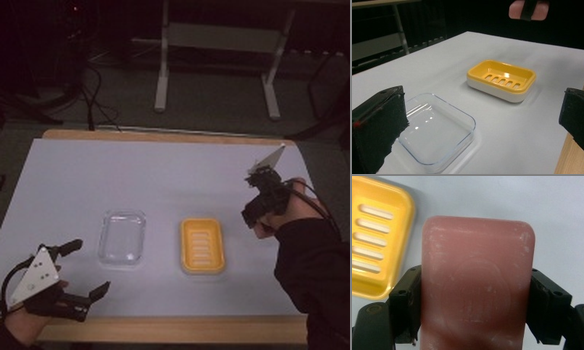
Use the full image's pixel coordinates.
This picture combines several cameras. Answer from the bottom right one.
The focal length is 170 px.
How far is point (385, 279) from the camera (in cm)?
21.5
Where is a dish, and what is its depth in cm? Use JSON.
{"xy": [361, 235], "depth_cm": 20.8}
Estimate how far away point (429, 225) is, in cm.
6.8
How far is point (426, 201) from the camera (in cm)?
21.9
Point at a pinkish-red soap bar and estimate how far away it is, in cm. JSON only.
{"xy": [476, 273], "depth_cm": 6.7}
